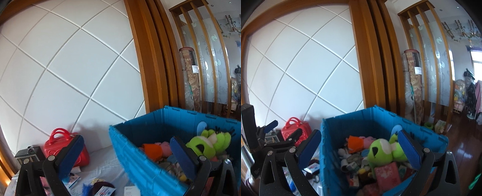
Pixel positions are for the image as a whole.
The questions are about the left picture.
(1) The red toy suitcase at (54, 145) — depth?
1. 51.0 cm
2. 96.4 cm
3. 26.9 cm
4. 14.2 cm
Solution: 1
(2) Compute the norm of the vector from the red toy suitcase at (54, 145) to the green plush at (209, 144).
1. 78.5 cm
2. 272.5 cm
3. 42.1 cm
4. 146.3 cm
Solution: 1
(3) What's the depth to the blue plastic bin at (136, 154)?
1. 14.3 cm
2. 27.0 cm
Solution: 2
